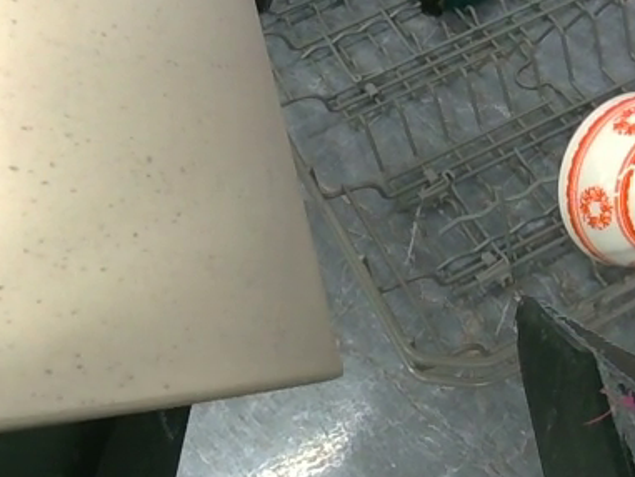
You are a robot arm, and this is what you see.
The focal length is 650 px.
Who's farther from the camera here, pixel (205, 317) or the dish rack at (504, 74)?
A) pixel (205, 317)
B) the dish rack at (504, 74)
B
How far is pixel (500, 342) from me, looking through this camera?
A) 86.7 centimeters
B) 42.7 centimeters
B
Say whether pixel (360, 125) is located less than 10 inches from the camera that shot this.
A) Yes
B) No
B
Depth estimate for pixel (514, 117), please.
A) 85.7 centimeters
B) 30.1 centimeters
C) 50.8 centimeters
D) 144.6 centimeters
C
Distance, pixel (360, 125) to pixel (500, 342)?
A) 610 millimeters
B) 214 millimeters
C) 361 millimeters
B
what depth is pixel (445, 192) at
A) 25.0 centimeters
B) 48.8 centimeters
B
